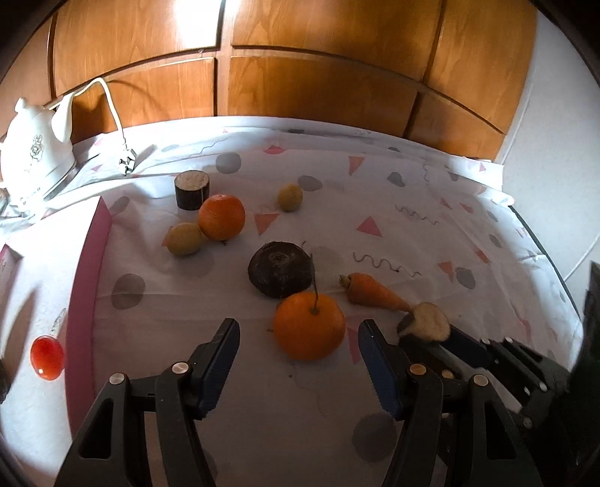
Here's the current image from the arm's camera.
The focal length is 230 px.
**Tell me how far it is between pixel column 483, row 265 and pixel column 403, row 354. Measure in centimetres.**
23.5

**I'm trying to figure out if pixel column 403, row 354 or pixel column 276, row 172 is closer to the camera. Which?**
pixel column 403, row 354

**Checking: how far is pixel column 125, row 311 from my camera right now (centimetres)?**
12.2

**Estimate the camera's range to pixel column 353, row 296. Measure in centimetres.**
15.7

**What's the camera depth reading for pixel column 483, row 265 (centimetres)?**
21.8

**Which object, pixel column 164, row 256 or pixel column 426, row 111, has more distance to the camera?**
pixel column 426, row 111

